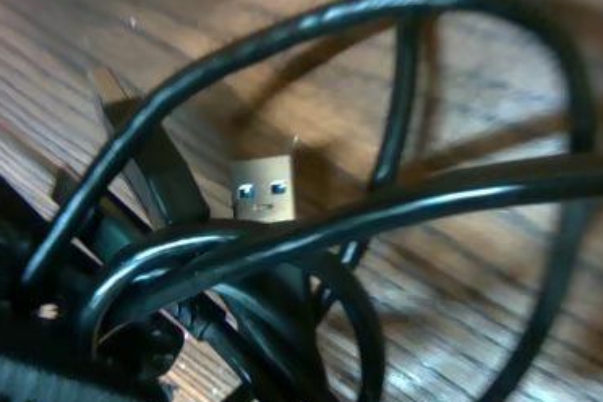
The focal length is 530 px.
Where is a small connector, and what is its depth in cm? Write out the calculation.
Position in the image: (261, 177)
Endpoints: (233, 192), (292, 187)
Size in pixels = sqrt((292 - 233)**2 + (192 - 187)**2) = 59 px
Actual size ~ 1.1 cm
Depth = focal length * actual size / size in pixels = 530 * 1.1 / 59 = 9.9 cm
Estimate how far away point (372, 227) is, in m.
0.07
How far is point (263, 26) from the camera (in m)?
0.12
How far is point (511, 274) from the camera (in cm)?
10.6
